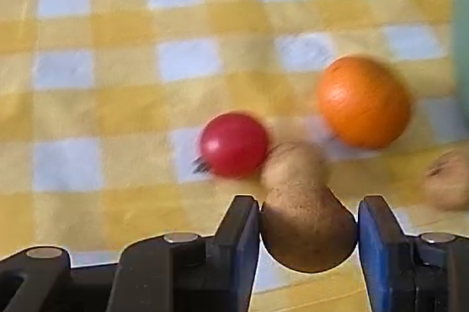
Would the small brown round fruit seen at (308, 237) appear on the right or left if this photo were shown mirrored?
Left
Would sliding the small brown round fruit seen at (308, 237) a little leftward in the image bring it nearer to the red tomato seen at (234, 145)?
Yes
